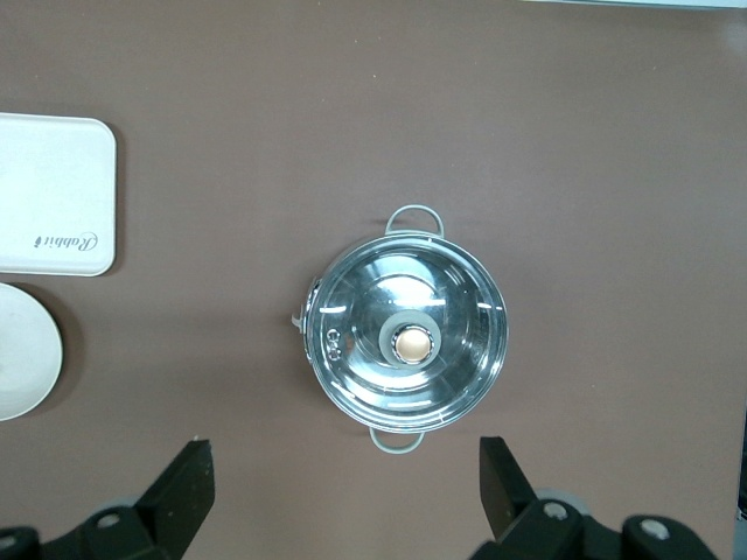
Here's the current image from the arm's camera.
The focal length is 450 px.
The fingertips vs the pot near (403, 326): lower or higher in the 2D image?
Lower.

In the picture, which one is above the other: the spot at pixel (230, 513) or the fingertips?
The fingertips.

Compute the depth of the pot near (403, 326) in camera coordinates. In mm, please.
499 millimeters.

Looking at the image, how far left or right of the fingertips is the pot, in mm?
43 millimeters right.

